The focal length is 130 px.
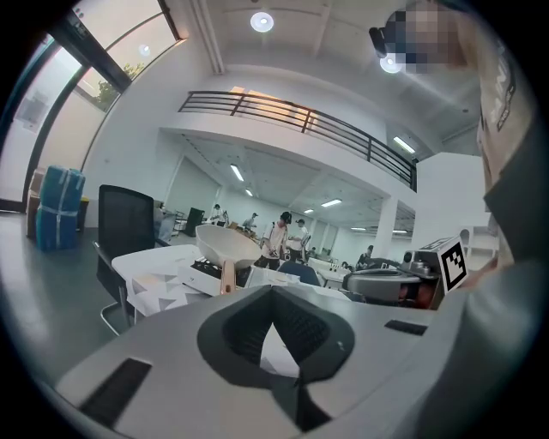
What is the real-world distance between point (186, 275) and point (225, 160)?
4.545 metres

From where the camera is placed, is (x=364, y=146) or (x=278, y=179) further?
(x=278, y=179)

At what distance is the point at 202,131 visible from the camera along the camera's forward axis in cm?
214.8

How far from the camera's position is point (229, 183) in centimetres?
539.0

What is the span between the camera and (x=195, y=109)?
234.4 cm

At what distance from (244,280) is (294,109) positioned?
3.401m

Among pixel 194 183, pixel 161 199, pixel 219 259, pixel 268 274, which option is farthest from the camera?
pixel 194 183

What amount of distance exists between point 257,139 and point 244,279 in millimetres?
2386

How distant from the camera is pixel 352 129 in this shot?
2.381 meters

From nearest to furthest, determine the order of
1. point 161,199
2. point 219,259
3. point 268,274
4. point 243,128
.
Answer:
point 219,259 → point 268,274 → point 243,128 → point 161,199

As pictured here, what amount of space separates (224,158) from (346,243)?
573.8 centimetres

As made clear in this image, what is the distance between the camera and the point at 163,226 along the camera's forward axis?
108.83 inches

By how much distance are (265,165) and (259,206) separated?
2.189m

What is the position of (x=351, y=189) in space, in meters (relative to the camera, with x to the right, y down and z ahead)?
(2.074, -0.815, 3.177)

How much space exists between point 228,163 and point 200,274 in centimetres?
461.1

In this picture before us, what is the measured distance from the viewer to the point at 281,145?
2.134 meters

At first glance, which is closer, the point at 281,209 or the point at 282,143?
the point at 282,143

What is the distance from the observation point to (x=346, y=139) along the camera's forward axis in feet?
7.802

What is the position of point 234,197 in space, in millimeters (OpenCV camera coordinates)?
(-1760, -967, 5437)

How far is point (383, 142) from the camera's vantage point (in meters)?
2.452

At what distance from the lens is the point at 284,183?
4382 mm

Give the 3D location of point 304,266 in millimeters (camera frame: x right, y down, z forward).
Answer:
(268, 418, 1106)

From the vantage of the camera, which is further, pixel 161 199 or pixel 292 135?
pixel 161 199
